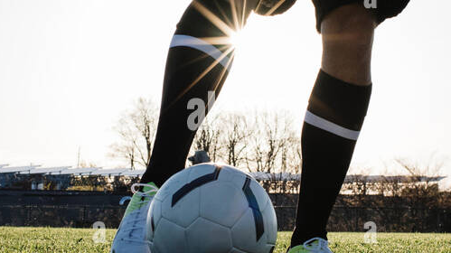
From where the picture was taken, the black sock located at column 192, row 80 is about 136.3 cm away.
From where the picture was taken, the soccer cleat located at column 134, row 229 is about 140.9 cm away.
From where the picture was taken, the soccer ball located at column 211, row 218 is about 135.2 cm away.
